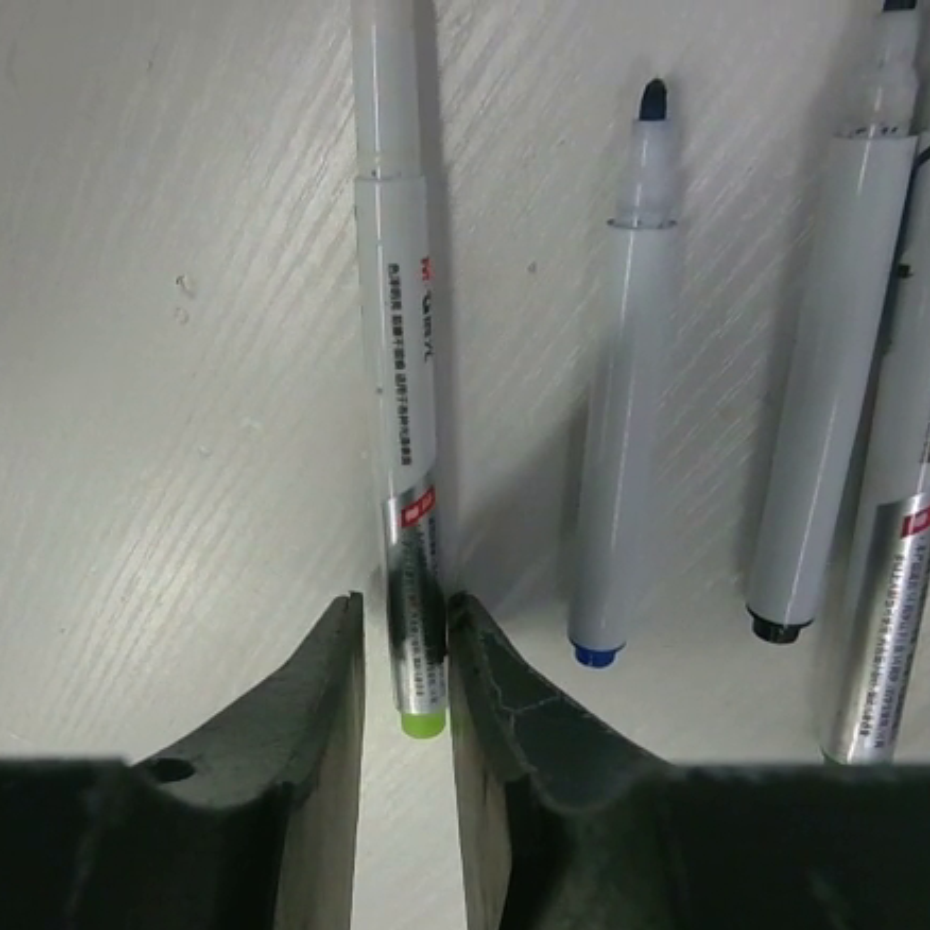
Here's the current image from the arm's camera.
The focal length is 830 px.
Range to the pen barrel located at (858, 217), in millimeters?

98 millimeters

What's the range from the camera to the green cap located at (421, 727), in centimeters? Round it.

16 centimeters

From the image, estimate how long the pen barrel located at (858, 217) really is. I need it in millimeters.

65 millimeters

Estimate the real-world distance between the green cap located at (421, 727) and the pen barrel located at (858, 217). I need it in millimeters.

108 millimeters

